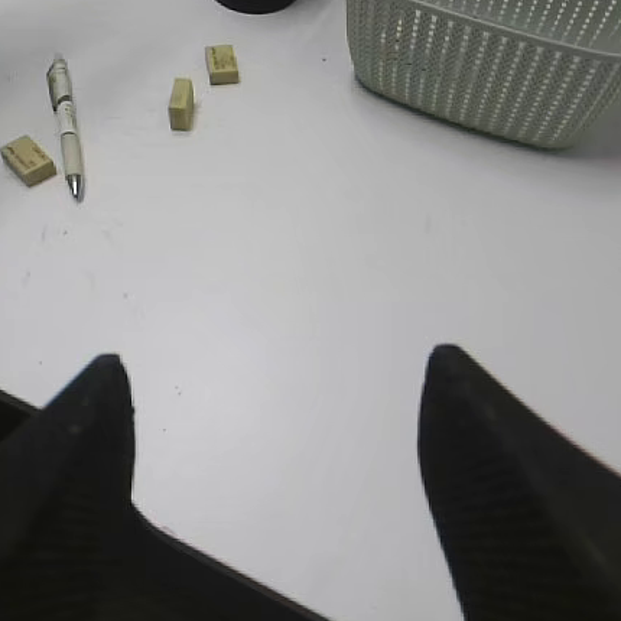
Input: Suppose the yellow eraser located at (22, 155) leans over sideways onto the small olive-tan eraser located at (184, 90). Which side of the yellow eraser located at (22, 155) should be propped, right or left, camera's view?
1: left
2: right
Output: 2
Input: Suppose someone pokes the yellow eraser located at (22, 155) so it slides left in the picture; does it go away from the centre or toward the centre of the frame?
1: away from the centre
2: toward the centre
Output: 1
